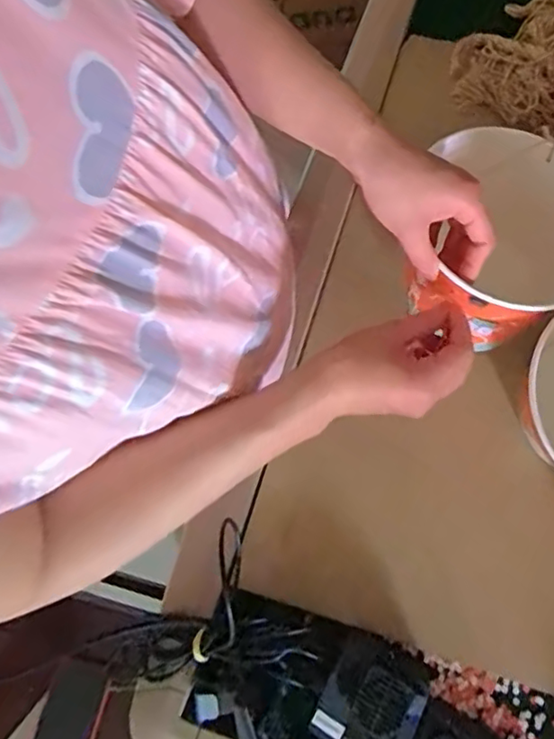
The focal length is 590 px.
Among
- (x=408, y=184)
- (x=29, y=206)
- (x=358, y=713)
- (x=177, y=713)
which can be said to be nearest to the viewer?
(x=29, y=206)

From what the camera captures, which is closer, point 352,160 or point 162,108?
point 162,108

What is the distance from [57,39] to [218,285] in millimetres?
158

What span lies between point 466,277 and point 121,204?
9.44 inches

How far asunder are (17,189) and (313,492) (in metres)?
0.40

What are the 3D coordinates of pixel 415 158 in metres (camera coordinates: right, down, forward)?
(0.090, -0.137, 0.356)

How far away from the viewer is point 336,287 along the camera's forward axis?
0.62 meters

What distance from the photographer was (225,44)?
36.1 cm

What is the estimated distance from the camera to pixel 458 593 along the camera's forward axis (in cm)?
53.7

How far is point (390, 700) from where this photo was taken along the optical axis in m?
0.50

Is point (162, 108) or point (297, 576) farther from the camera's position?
point (297, 576)

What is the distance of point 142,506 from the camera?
39.1cm

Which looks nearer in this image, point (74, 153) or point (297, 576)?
point (74, 153)

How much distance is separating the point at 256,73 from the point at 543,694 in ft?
1.79

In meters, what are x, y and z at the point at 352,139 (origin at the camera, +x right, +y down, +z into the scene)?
(0.049, -0.148, 0.357)

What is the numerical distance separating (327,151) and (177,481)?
0.23 m

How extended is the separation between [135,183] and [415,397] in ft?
0.71

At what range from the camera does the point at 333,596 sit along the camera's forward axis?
54.7cm

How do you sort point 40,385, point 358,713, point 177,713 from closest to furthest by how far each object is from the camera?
point 40,385
point 358,713
point 177,713

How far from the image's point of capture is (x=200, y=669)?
537 millimetres

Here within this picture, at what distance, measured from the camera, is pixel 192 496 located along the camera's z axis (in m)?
0.40

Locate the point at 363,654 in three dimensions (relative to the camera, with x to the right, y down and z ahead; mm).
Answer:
(76, 230, 521)

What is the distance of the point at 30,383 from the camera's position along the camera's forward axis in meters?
0.28
